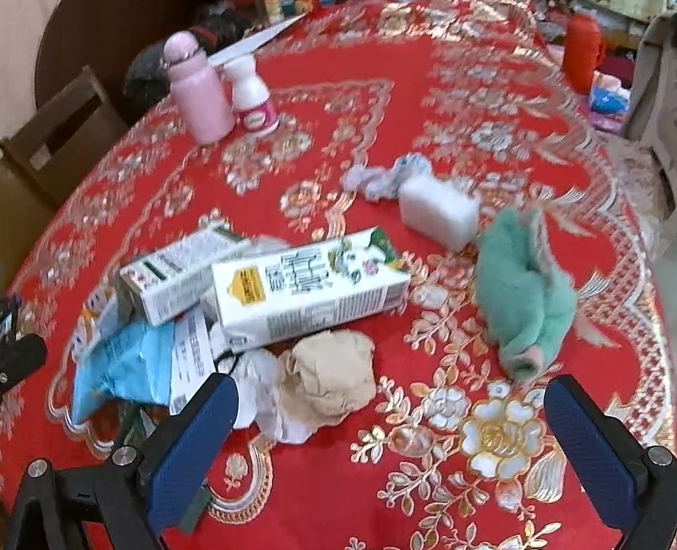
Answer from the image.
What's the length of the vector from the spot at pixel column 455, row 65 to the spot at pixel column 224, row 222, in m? 0.435
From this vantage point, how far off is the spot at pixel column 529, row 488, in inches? 6.2
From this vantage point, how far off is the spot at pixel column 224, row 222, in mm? 353
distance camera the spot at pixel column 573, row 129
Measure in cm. 34.1
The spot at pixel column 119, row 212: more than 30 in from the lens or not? No.
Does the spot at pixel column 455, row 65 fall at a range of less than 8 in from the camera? No.
